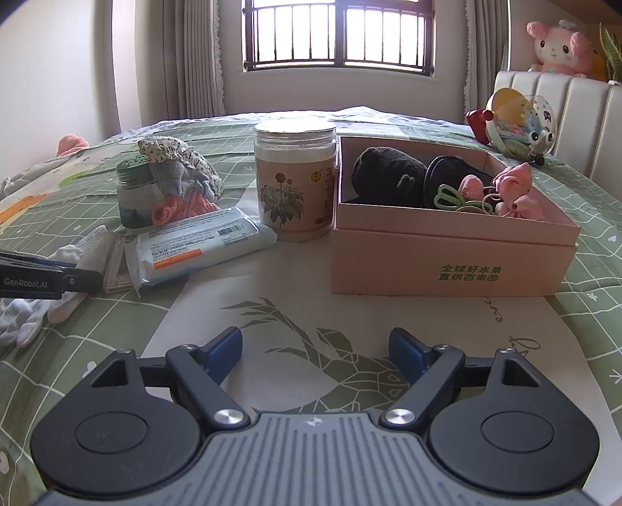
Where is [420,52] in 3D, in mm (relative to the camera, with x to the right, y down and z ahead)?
(803, -1586, 1667)

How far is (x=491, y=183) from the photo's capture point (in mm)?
265

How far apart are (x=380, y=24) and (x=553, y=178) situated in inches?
75.46

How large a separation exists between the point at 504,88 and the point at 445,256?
79.8 centimetres

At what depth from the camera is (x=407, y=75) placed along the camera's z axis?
5.689 feet

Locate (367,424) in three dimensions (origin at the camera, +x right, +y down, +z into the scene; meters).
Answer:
(0.011, 0.033, 0.052)

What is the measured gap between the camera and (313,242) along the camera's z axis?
264mm

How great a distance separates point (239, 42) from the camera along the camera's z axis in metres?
1.664

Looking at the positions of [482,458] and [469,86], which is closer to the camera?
[482,458]

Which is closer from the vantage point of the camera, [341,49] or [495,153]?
[495,153]

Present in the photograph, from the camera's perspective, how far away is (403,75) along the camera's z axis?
1740mm

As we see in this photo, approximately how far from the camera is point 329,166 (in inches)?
9.54

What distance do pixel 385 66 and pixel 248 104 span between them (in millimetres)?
1070

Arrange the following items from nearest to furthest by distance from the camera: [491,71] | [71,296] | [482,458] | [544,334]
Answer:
1. [482,458]
2. [544,334]
3. [71,296]
4. [491,71]

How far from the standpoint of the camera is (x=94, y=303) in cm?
18.6

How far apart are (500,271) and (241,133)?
0.727 m

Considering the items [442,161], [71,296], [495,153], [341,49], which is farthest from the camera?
[341,49]

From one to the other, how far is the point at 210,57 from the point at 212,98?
33.7 cm

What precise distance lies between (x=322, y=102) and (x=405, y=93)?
24.66 inches

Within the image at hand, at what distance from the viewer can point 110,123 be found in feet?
4.180

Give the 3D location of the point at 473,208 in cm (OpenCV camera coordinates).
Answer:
(13.5, -4.6, 21.6)

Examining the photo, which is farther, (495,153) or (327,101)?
(327,101)

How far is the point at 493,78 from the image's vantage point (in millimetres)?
1454
